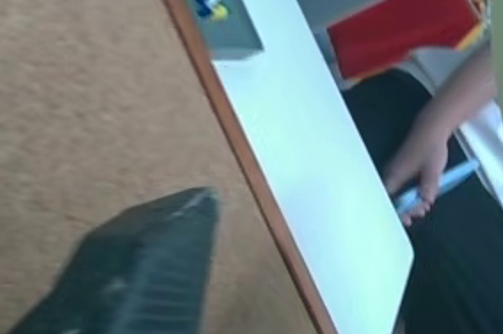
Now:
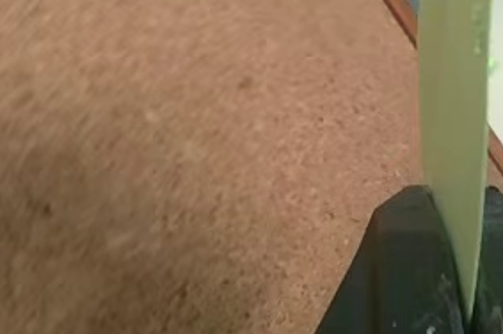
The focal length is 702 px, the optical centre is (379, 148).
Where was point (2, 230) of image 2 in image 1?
out of view
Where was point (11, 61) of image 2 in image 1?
out of view
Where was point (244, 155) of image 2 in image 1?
out of view
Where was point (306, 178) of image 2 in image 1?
[19, 163]
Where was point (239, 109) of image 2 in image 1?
out of view
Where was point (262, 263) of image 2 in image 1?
out of view
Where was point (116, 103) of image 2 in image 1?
out of view
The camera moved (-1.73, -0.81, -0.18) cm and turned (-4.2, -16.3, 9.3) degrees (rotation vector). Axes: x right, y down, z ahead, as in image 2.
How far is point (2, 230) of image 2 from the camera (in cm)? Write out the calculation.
Match in image 1: out of view, so can't triangulate
Estimated depth ~ 12.0 cm
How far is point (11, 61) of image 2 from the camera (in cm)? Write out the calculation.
Match in image 1: out of view, so can't triangulate
Estimated depth ~ 14.1 cm
